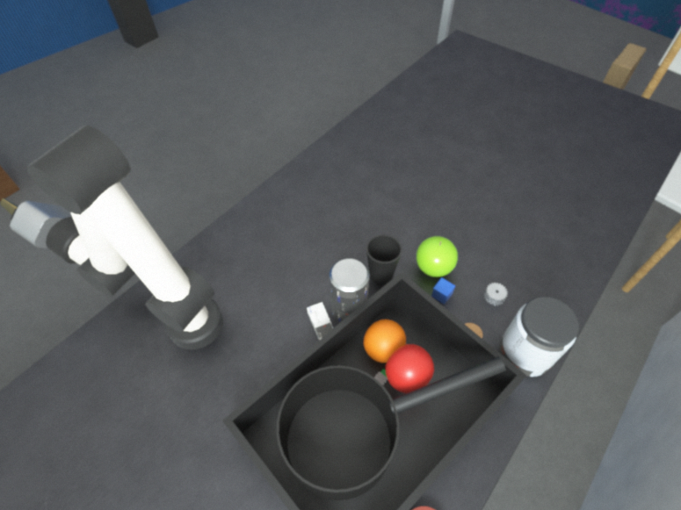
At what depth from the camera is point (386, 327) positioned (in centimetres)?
73.1

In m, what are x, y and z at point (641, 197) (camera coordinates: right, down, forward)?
(0.666, -0.128, 0.992)

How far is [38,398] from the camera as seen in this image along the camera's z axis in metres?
0.745

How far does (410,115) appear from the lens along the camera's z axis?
1.172 meters

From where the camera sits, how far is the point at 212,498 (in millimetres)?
654

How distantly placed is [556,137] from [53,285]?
1.882 metres

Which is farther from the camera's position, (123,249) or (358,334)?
(358,334)

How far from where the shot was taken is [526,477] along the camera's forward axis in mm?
1371

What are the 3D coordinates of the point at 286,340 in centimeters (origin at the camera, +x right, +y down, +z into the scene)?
(-9.7, 15.3, 80.1)

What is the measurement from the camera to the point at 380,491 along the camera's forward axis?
0.654m

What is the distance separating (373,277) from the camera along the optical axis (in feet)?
2.801

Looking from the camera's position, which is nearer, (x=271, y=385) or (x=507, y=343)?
(x=271, y=385)

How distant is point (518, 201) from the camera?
98.9 centimetres

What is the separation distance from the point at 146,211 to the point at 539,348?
1.840 meters

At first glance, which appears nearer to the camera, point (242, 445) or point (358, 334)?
point (242, 445)

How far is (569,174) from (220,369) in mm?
874

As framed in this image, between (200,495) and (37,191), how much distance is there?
201.9 centimetres

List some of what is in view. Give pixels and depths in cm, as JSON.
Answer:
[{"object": "jar", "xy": [539, 335], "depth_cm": 66.3}, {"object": "cup", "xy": [383, 252], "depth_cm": 86.0}, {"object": "cube", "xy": [443, 290], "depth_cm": 82.3}, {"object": "box", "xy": [320, 319], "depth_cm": 80.0}]
